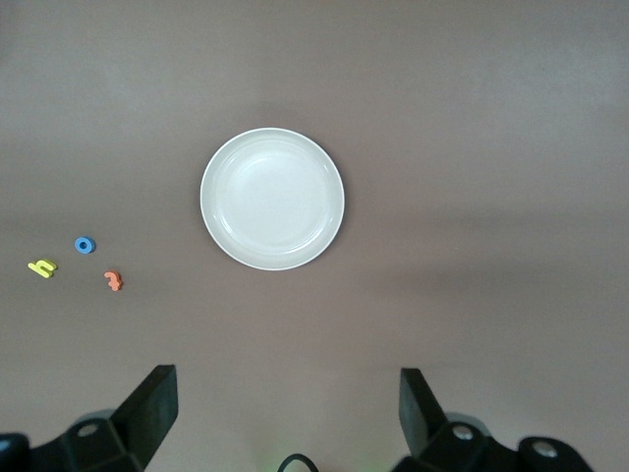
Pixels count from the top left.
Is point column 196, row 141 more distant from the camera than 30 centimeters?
yep

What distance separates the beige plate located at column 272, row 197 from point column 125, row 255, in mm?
Straight-line distance, the beige plate located at column 272, row 197 to point column 125, row 255: 244 millimeters.

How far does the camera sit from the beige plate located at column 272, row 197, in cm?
The distance between the lens and the beige plate located at column 272, row 197 is 54.5 centimeters.

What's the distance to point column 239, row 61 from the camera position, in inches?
In this image, the depth of point column 239, row 61 is roughly 19.8 inches.

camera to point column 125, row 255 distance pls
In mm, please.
Point column 125, row 255 lies at roughly 573 millimeters from the camera.

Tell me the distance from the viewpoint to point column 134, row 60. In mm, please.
The estimated depth of point column 134, row 60 from the camera is 503 millimeters.

